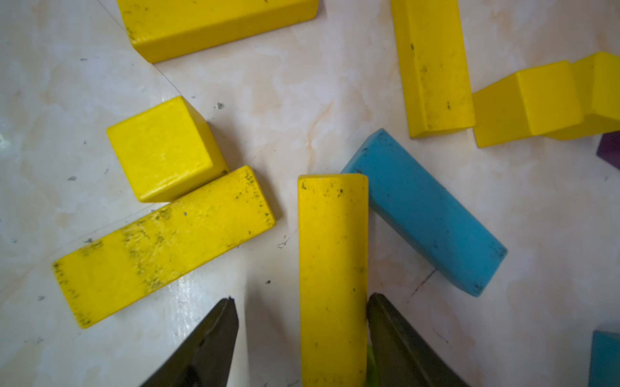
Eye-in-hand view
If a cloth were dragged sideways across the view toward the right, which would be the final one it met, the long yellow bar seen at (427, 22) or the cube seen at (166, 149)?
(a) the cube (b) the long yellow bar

(b) the long yellow bar

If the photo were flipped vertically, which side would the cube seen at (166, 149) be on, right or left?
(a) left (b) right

(a) left

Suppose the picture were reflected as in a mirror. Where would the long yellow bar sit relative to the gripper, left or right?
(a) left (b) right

(a) left

